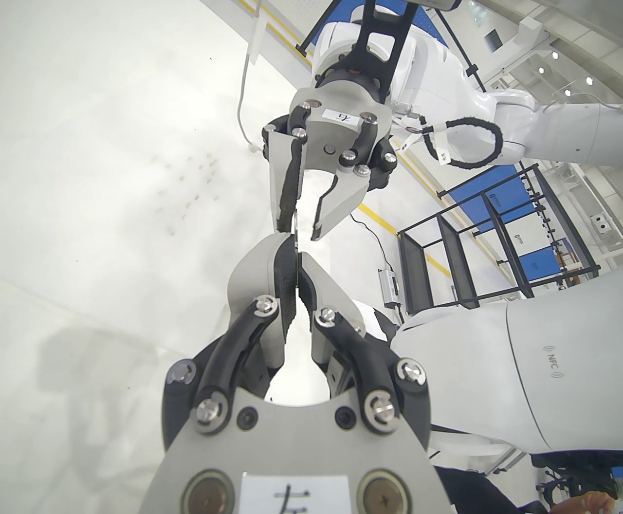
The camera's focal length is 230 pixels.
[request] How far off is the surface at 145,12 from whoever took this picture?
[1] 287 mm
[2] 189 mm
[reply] [1] 287 mm
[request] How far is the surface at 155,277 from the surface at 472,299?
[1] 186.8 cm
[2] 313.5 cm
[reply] [1] 186.8 cm
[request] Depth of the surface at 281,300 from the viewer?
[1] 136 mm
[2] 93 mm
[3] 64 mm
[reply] [2] 93 mm
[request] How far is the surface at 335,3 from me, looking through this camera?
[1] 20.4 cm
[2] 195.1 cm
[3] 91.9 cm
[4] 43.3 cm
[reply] [2] 195.1 cm
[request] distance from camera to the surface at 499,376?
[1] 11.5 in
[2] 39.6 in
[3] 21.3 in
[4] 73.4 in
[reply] [1] 11.5 in
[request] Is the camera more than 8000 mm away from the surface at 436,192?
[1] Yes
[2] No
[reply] [2] No
